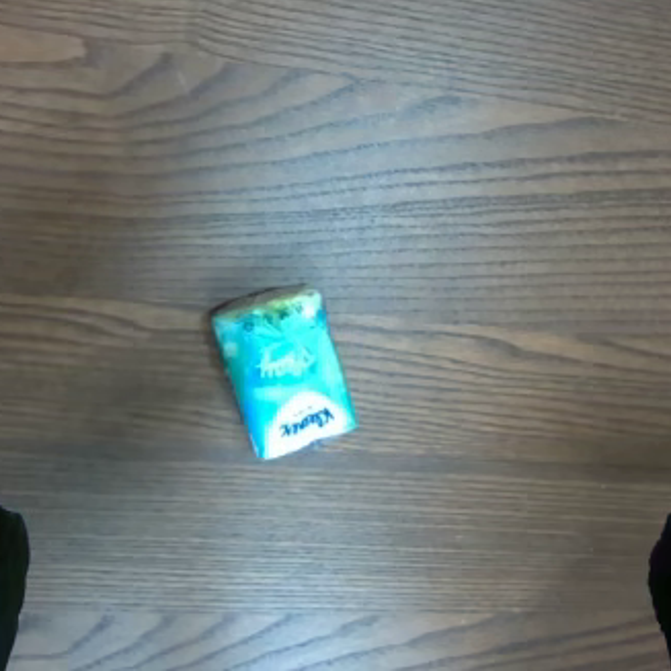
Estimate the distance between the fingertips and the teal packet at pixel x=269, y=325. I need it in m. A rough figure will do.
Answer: roughly 0.22 m
